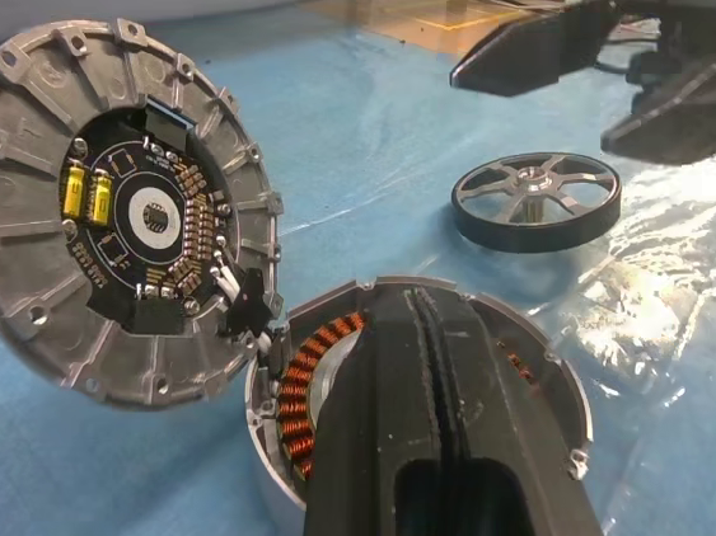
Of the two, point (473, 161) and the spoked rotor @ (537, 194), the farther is point (473, 161).
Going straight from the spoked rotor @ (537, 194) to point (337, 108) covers 214 mm.
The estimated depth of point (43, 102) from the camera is 98 mm.
